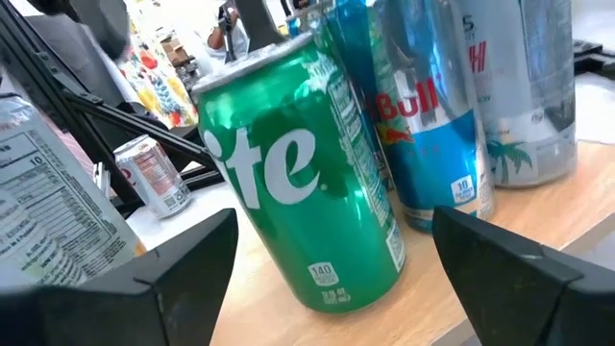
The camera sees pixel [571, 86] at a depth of 157mm.
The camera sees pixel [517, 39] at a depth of 142mm.
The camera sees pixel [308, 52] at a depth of 109mm.
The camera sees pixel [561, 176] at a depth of 175mm.
